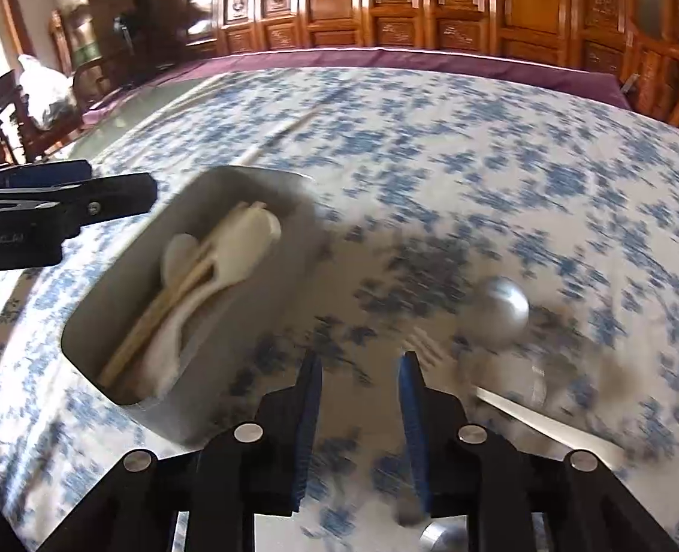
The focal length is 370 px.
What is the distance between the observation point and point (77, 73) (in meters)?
1.186

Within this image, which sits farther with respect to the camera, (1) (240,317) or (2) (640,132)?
(2) (640,132)

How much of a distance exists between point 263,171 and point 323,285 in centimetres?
11.1

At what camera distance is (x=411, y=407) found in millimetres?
93

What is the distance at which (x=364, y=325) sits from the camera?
0.244 meters

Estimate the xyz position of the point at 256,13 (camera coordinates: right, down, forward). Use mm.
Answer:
(-363, -1093, 1235)

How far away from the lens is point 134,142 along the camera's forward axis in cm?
55.1

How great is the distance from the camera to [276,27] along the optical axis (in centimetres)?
124.0

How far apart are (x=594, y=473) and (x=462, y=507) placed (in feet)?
0.097

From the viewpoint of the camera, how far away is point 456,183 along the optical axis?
0.333 meters

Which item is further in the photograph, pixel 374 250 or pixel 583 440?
pixel 374 250

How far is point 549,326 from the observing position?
219 mm

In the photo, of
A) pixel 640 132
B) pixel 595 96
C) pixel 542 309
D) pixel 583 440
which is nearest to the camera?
pixel 583 440

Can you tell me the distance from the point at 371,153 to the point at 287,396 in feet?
1.119

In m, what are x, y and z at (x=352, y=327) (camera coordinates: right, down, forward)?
(0.008, 0.034, 0.244)

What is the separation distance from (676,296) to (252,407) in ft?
1.099

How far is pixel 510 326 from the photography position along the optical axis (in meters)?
0.225

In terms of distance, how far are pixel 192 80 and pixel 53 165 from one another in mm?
746

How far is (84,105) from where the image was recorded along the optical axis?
1.291 m

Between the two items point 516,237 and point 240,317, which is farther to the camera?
point 516,237

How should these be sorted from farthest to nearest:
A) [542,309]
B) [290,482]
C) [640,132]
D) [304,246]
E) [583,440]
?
[640,132], [304,246], [542,309], [583,440], [290,482]

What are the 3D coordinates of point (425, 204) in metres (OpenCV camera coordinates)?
(0.076, -0.063, 0.317)

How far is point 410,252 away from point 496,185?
0.408ft
